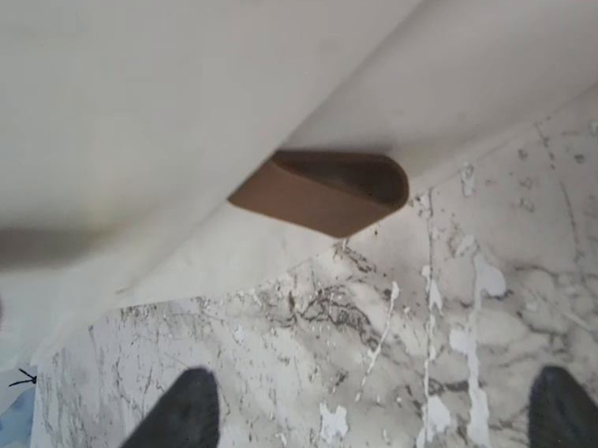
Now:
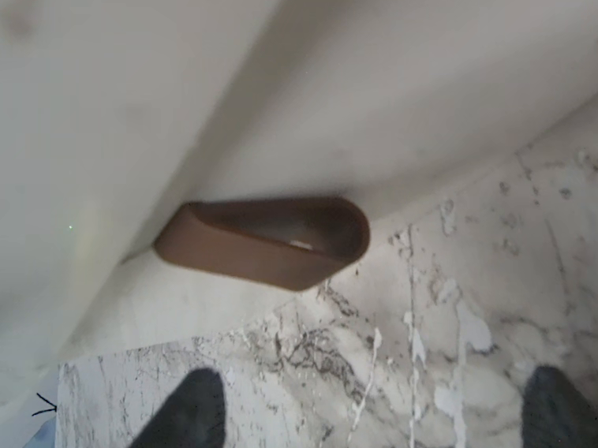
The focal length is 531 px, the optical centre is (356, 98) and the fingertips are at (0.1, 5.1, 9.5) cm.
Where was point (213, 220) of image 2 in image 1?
[288, 166]
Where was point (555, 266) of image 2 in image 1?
[567, 221]
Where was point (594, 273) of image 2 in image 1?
out of view
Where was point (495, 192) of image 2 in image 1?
[514, 158]
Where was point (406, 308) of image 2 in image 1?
[424, 262]
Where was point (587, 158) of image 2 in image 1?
out of view
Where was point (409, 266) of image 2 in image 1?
[429, 226]
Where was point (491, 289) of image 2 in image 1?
[506, 242]
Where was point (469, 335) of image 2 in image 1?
[485, 283]
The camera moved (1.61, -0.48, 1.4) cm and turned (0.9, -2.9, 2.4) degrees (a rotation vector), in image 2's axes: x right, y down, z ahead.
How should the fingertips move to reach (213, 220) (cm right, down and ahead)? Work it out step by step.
Same point in image 1: (288, 166)
Lens distortion: small
Corrected for the turn = (288, 166) rotated by (-0.9, 2.9, -2.4) degrees = (318, 176)
Shift in x = 318 - 213 = 105 px
Pixels from centre = 318 - 356 = -38 px
Depth = (focal length * move right - pixels from centre * move ahead) / shift = (531 * 1.61 - (-38) * 1.4) / 105 = (854.91 - (-53.2)) / 105 = 908.11 / 105 = 8.6 cm
Right of the camera ≈ -2.3 cm
Down from the camera ≈ 1.8 cm
Offset = (right, down, depth) - fingertips = (-2.3, 1.8, 8.6) - (0.1, 5.1, 9.5) = (-2.4, -3.3, -0.9) cm
Between the fingers? no
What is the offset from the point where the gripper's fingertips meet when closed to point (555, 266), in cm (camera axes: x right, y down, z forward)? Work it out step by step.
Same point in image 1: (567, 221)
Lens distortion: small
Corrected for the turn = (567, 221) rotated by (-0.9, 2.9, -2.4) degrees = (605, 223)
Shift in x = 605 - 555 = 50 px
Pixels from centre = 605 - 356 = 249 px
Depth = (focal length * move right - pixels from centre * move ahead) / shift = (531 * 1.61 - 249 * 1.4) / 50 = (854.91 - 348.6) / 50 = 506.31 / 50 = 10.1 cm
Right of the camera ≈ 3.8 cm
Down from the camera ≈ 3.0 cm
Offset = (right, down, depth) - fingertips = (3.8, 3.0, 10.1) - (0.1, 5.1, 9.5) = (3.7, -2.1, 0.6) cm
Between the fingers? maybe
